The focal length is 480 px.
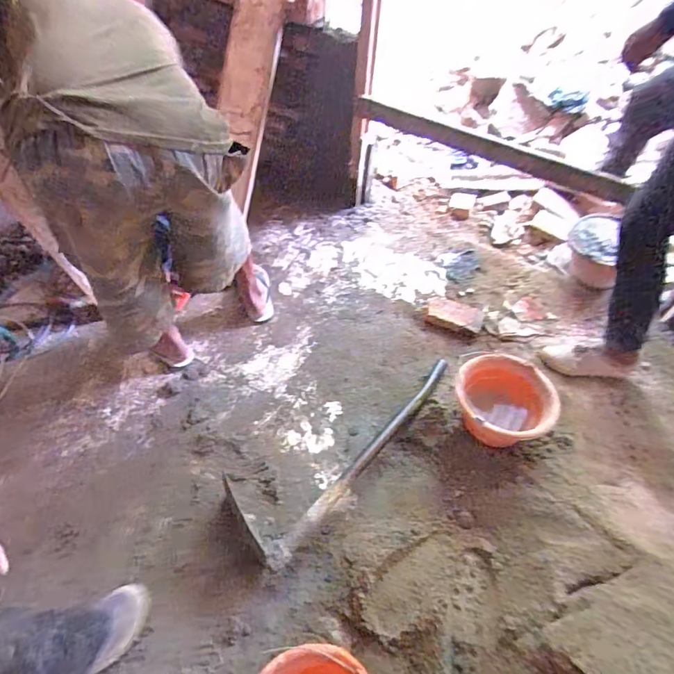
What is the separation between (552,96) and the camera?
1854 mm

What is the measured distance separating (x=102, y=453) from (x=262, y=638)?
2.082 feet

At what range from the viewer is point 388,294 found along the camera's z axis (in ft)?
5.308

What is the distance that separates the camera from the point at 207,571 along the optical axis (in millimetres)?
1136

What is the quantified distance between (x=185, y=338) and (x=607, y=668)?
1.261m

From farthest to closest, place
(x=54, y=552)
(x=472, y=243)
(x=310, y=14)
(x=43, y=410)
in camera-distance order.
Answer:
(x=472, y=243) > (x=310, y=14) > (x=43, y=410) > (x=54, y=552)

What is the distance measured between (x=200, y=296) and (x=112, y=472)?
0.591 meters

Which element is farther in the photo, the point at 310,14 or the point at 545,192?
the point at 545,192

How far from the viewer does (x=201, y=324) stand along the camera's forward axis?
150.8 cm

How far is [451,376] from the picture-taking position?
4.553 ft

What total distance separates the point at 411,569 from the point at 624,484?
0.564 metres

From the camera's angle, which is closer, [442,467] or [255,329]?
[442,467]

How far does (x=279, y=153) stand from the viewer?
1.797m

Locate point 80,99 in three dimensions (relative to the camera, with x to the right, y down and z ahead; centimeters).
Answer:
(-38.5, -35.7, 71.4)

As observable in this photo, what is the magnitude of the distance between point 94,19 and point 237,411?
0.941 metres

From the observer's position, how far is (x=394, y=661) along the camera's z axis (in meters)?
1.001

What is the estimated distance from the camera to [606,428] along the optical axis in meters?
1.296

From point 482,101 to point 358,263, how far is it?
1.064 meters

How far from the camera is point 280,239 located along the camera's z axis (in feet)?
5.734

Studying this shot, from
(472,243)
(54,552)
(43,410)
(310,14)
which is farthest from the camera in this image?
(472,243)

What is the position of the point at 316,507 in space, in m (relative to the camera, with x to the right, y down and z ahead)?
(-0.050, 0.416, 1.162)

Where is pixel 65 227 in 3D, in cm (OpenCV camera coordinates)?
(-48.7, -19.6, 85.5)

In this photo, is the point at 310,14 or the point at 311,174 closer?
the point at 310,14
